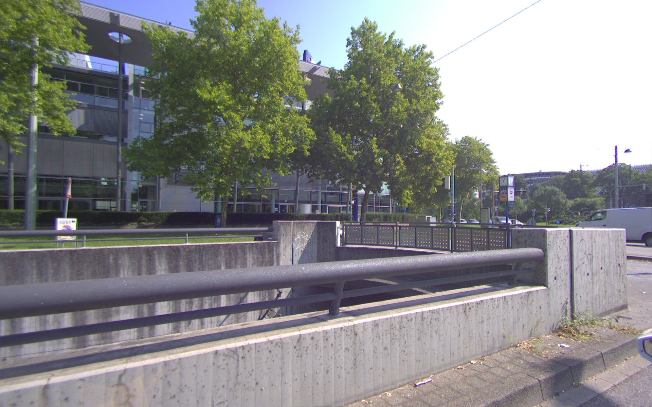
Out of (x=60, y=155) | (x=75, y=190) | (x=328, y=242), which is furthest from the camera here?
(x=75, y=190)

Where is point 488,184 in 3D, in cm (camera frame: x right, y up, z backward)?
(2707, 348, -5672)

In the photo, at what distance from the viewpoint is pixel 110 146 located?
1475 inches

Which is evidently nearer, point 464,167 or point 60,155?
point 60,155

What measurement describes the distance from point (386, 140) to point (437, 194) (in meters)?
37.0

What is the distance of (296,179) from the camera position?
138 ft

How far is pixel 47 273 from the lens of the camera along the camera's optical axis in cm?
753

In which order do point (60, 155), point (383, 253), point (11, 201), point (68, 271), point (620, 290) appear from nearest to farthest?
point (620, 290) < point (68, 271) < point (383, 253) < point (11, 201) < point (60, 155)

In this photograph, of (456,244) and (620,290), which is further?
(456,244)

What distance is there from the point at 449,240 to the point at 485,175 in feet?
175

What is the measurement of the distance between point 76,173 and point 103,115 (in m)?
6.82

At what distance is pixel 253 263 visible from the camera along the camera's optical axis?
32.6ft

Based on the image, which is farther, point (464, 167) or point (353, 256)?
point (464, 167)

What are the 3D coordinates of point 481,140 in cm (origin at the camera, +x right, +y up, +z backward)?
(2767, 1138, -6046)

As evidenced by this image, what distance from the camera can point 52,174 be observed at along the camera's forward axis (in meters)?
34.9

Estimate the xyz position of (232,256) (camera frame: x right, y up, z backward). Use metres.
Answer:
(-2.76, -1.41, -9.66)

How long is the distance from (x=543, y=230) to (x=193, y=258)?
324 inches

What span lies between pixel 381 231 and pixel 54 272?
27.6 feet

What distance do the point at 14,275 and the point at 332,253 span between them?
7.86 metres

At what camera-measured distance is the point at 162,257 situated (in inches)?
345

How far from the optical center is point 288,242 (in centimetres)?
1057

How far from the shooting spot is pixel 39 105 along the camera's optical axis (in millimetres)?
20685

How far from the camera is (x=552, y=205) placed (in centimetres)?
7170
